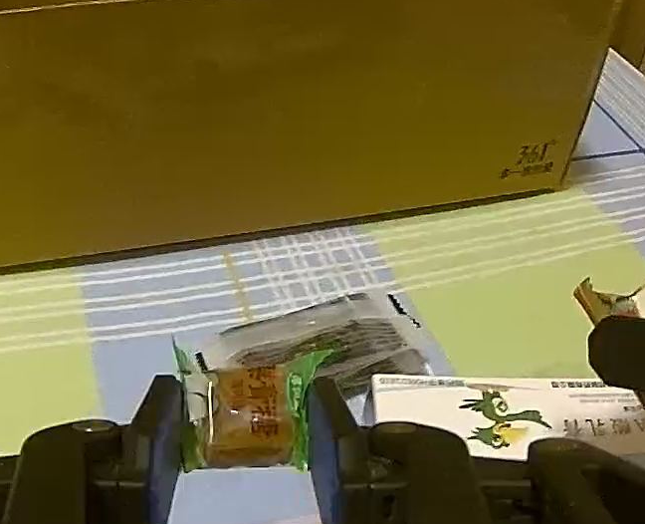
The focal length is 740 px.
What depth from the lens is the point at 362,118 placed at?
0.33 metres

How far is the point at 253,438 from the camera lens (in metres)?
0.13

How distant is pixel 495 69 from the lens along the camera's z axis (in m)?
0.34

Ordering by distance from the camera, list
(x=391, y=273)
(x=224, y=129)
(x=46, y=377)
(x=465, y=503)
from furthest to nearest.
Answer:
(x=391, y=273) > (x=224, y=129) > (x=46, y=377) > (x=465, y=503)

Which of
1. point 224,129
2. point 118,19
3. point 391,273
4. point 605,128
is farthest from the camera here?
point 605,128

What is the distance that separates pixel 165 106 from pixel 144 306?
0.298 feet

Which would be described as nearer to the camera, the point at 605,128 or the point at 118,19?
the point at 118,19

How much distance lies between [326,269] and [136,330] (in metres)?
0.10

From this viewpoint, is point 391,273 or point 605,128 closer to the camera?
point 391,273

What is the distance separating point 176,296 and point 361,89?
12.4 centimetres

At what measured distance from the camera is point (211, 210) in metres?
0.34

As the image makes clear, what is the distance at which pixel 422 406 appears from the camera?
267 mm

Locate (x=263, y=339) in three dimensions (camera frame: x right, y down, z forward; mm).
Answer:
(-23, 30, 288)

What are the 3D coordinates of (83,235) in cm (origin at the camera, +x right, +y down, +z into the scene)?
(-10.9, -1.1, 32.6)

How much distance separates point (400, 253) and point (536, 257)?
0.245 feet

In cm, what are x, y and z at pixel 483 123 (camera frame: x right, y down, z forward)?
(8.2, -6.9, 36.4)

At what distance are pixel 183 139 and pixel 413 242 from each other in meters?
0.13

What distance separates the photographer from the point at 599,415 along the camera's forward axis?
10.64 inches

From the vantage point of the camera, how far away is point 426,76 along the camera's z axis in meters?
0.33

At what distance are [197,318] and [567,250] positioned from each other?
7.96 inches

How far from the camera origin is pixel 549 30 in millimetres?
338

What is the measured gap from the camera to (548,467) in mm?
92

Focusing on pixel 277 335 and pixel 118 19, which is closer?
pixel 118 19
